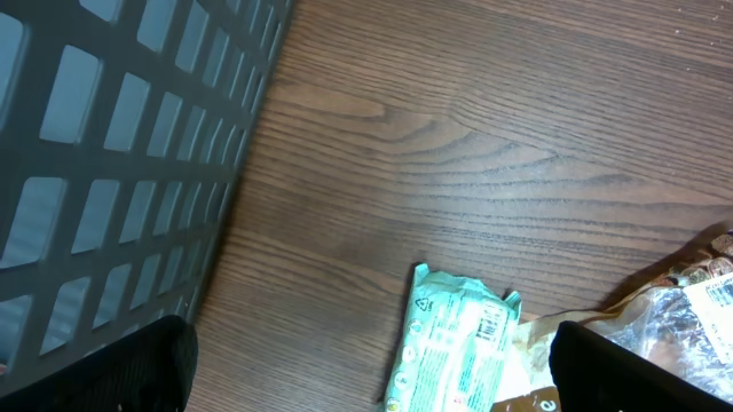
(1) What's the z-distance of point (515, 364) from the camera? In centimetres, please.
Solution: 26.2cm
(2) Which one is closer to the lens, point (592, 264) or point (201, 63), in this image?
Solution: point (201, 63)
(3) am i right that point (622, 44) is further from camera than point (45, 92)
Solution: yep
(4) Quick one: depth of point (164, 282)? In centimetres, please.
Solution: 19.4cm
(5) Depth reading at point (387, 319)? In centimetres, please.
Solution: 28.6cm
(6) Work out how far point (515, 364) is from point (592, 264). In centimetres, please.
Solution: 9.3cm
